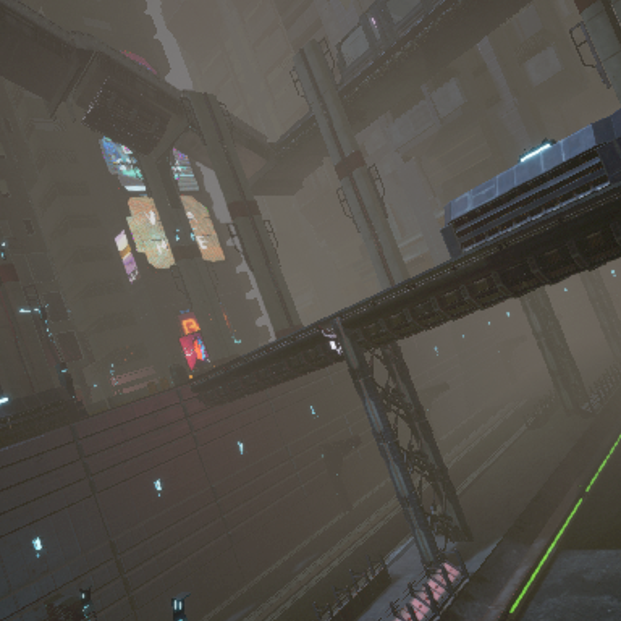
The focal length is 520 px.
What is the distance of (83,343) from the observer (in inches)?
1514

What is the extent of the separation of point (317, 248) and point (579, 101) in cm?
3698

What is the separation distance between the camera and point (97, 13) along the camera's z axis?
4952 cm

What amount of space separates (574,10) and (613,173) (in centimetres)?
4709

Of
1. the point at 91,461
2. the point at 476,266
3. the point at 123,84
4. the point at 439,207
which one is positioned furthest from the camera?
the point at 439,207

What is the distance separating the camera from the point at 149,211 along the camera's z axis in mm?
45980

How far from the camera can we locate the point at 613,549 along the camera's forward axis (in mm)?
20312

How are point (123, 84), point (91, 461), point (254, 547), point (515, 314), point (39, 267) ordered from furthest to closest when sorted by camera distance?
1. point (515, 314)
2. point (39, 267)
3. point (123, 84)
4. point (254, 547)
5. point (91, 461)

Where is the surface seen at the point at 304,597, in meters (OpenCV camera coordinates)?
(-0.15, 13.97, 25.32)

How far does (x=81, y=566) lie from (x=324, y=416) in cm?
1786

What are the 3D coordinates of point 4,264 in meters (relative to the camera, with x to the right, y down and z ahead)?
(-17.55, -2.68, 31.68)

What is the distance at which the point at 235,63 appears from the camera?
254 feet

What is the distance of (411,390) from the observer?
24410mm

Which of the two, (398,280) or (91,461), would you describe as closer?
(91,461)

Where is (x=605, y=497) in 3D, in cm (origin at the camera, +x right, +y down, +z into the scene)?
(1492, 939, 2482)

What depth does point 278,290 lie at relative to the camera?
34556mm

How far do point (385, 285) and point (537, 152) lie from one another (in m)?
17.5

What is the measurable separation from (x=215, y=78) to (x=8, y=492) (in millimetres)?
70098

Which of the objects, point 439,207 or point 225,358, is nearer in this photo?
point 225,358

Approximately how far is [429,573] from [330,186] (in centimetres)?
5145

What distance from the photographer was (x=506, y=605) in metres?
18.5

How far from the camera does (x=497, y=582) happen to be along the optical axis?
68.3ft

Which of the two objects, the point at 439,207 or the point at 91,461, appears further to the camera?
the point at 439,207
